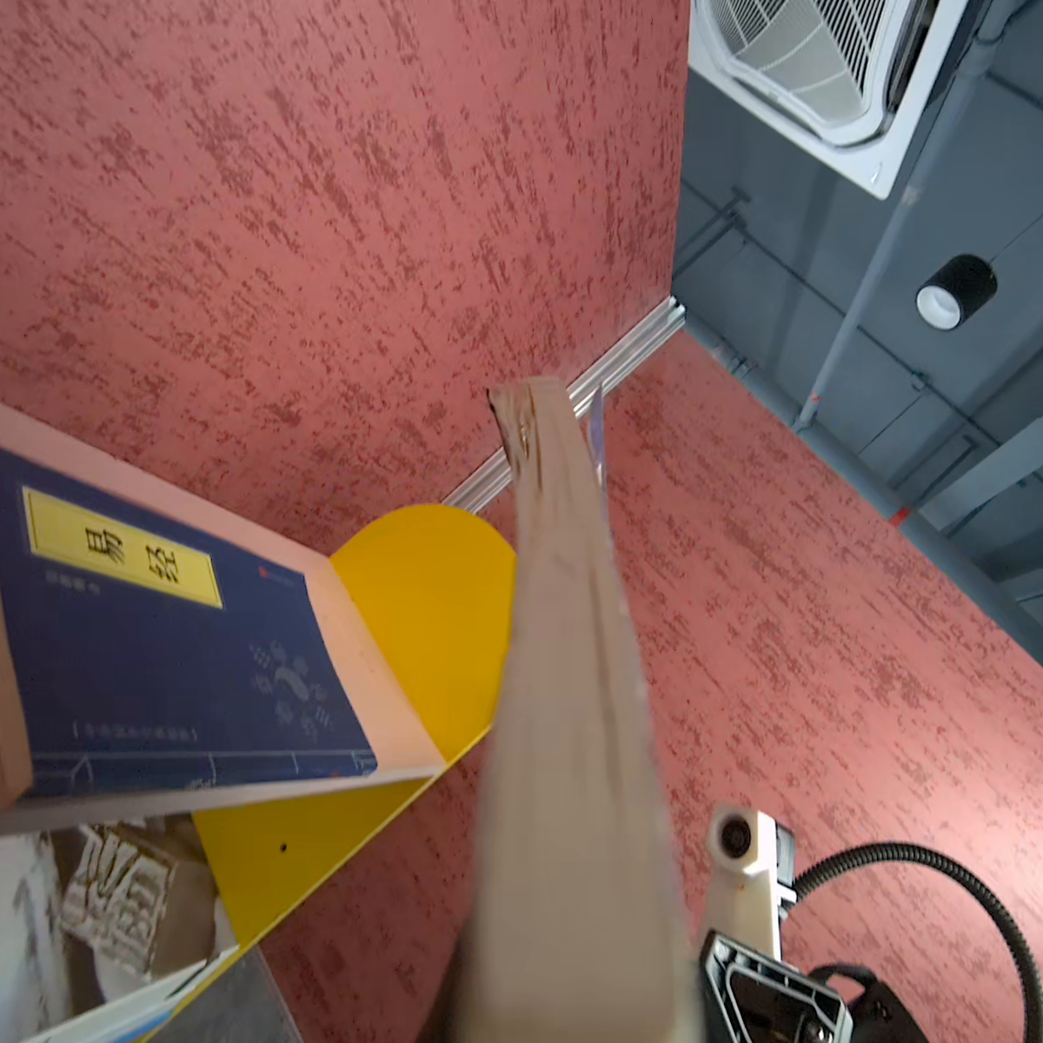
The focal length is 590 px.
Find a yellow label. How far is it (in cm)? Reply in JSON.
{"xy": [81, 537], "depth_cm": 23.5}
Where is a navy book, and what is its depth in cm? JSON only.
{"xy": [179, 686], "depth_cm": 23.5}
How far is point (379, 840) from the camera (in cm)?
78.1
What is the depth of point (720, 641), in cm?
76.6
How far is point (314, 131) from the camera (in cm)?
36.5
